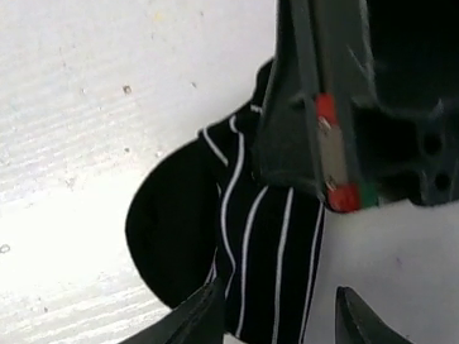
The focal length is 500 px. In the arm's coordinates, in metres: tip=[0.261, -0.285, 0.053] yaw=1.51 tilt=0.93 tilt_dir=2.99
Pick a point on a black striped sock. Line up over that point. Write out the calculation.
Black striped sock: pixel (264, 247)
Where the gripper would land: (273, 289)
Error right in the picture ≈ -0.003 m
Error up in the picture ≈ 0.016 m
Picture right, in the arm's axes = (cos(yaw), sin(yaw)) = (cos(1.51), sin(1.51)) = (0.061, 0.998)
Picture up, in the arm's axes = (-sin(yaw), cos(yaw)) = (-0.998, 0.061)
Move = error right × picture right + error up × picture up = -0.003 × (0.061, 0.998) + 0.016 × (-0.998, 0.061) = (-0.016, -0.002) m
Target = tip + move = (0.261, -0.285) + (-0.016, -0.002) = (0.245, -0.287) m
Length of the move = √((-0.016)² + (-0.002)²) = 0.016 m
Lined up already (within 0.02 m)? 0.016 < 0.02, so yes
